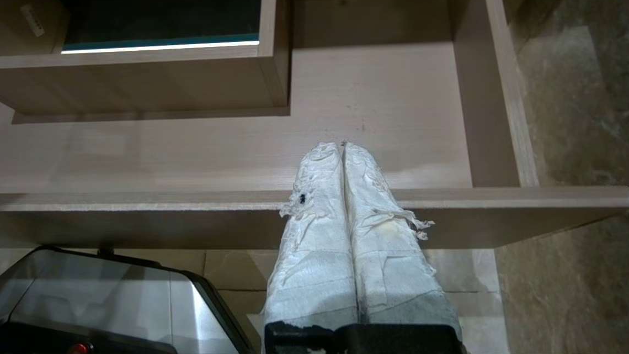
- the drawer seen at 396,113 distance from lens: 20 inches.
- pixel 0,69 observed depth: 17 inches.
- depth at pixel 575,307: 18 inches.
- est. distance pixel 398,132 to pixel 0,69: 20 inches.
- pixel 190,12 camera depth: 25 inches.
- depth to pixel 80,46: 24 inches.
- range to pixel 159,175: 20 inches.
